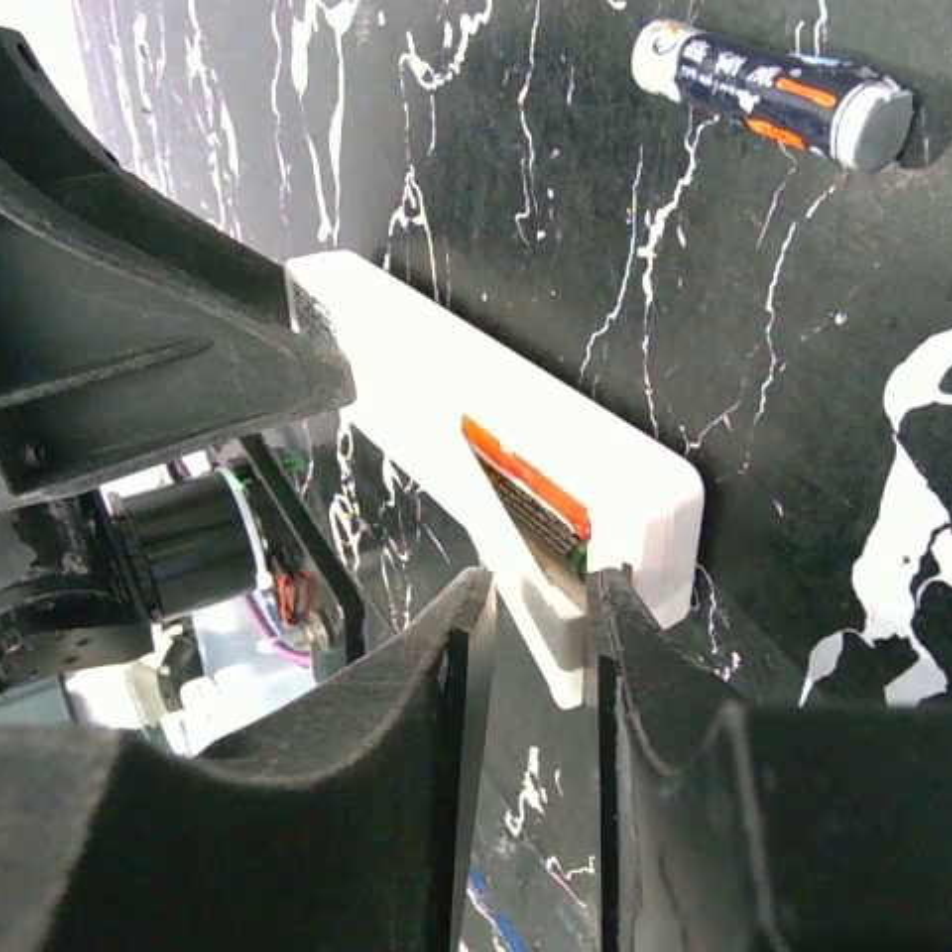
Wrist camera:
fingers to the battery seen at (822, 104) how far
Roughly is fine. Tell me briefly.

Approximately 9 centimeters.

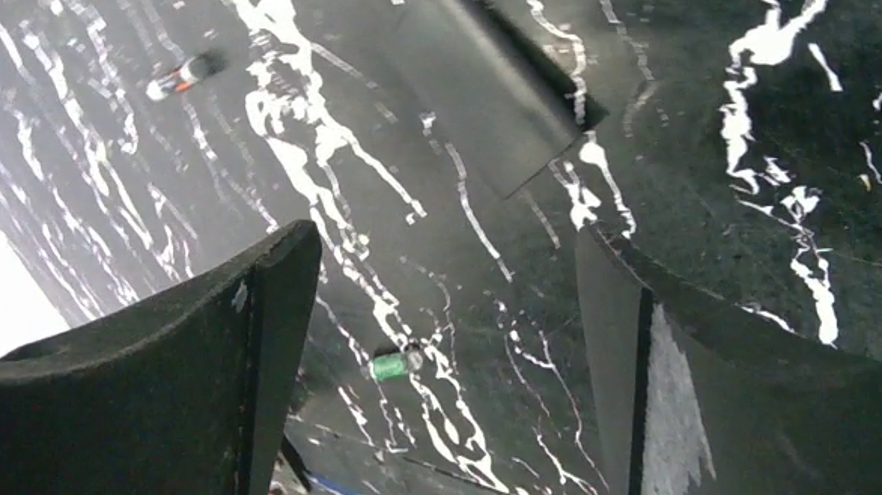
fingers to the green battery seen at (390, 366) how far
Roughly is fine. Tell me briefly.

Approximately 17 centimeters.

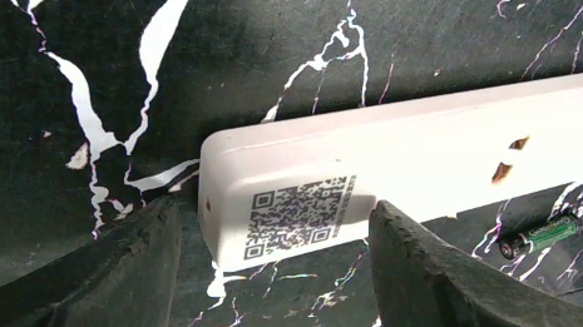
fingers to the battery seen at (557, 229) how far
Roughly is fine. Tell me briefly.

Approximately 17 centimeters.

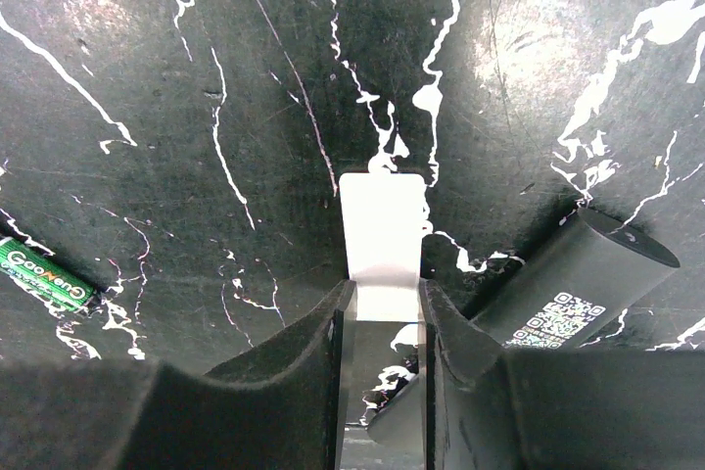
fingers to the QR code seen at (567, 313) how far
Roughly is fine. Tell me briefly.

Approximately 6 centimeters.

